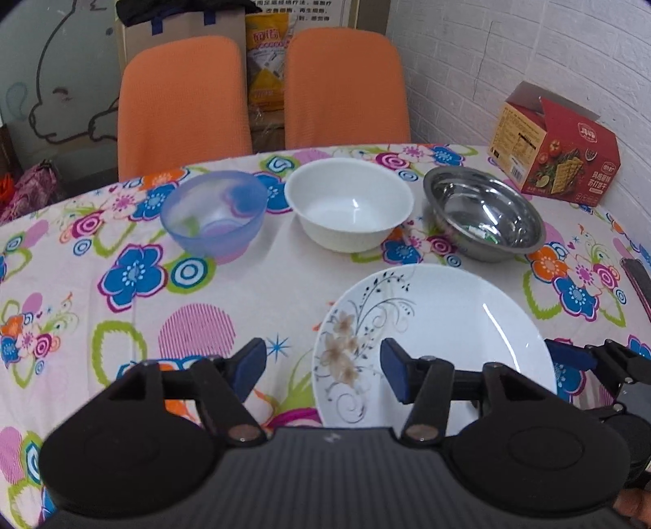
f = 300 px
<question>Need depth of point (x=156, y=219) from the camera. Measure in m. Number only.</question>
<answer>0.29</answer>
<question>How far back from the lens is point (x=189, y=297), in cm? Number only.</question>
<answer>23</answer>
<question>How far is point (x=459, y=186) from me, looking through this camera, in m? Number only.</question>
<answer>0.32</answer>
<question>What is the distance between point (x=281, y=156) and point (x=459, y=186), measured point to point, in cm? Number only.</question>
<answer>23</answer>
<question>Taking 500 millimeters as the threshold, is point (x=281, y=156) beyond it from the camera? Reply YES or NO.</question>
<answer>NO</answer>
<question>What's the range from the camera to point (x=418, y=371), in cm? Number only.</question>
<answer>11</answer>
